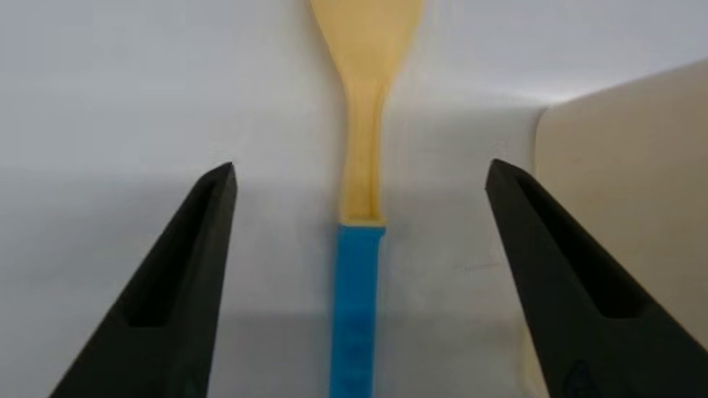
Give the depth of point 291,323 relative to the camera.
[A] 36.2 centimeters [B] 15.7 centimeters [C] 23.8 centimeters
[B] 15.7 centimeters
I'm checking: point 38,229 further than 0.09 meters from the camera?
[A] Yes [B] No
[A] Yes
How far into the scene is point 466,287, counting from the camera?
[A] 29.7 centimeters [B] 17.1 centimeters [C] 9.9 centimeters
[B] 17.1 centimeters
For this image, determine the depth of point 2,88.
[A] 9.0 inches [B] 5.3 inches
[B] 5.3 inches
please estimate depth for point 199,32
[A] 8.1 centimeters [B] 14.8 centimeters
[B] 14.8 centimeters
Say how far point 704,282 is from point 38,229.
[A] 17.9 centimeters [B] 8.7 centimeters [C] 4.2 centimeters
[A] 17.9 centimeters
